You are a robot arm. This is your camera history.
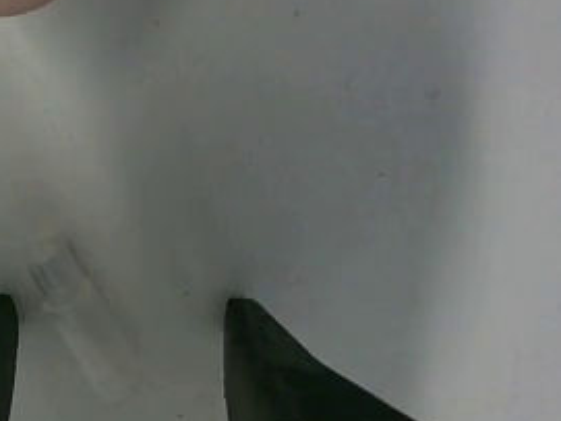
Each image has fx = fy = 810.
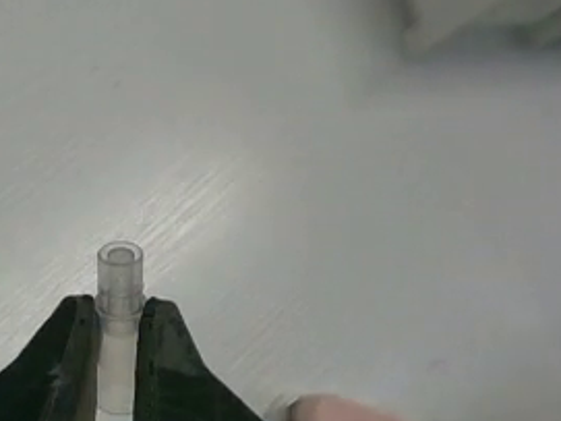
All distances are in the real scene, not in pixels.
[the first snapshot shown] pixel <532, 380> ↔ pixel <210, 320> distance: 65 mm.
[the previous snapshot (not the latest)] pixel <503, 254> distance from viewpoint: 151 mm.
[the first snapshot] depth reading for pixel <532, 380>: 167 mm.
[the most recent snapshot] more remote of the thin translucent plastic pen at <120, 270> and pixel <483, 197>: Pixel <483, 197>.
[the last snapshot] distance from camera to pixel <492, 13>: 494 mm.
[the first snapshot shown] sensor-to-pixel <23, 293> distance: 142 mm.
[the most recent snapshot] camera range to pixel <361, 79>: 508 mm.
